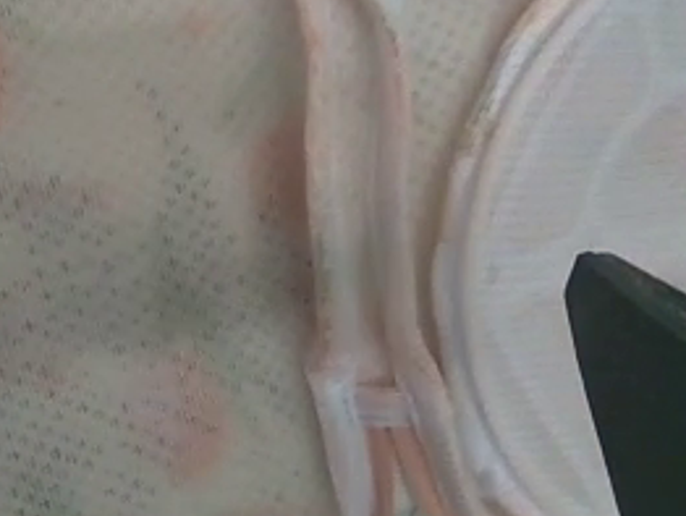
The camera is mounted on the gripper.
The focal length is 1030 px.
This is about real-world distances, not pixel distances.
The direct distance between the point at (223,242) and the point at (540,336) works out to 3 in.
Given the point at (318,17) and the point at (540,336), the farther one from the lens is the point at (540,336).
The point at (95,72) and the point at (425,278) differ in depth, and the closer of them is the point at (95,72).
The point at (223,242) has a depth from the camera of 8 in.
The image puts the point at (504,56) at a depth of 8 in.
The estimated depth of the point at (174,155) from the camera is 8 in.
